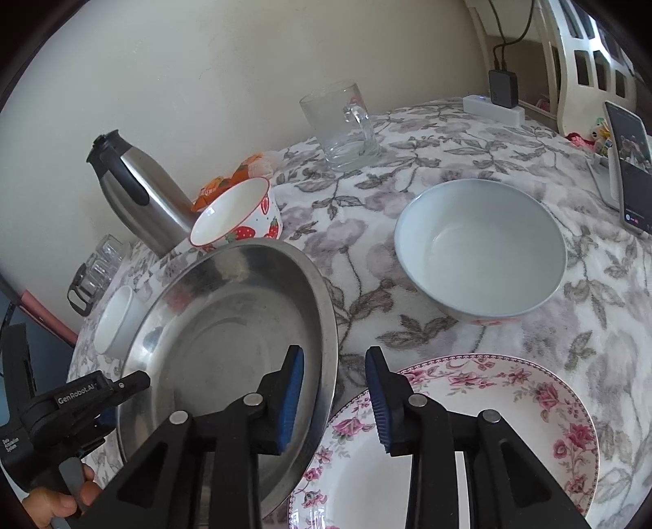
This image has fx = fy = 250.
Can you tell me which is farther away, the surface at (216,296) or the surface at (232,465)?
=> The surface at (216,296)
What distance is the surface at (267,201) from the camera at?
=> 23.8 centimetres
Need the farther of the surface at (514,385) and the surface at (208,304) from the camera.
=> The surface at (208,304)
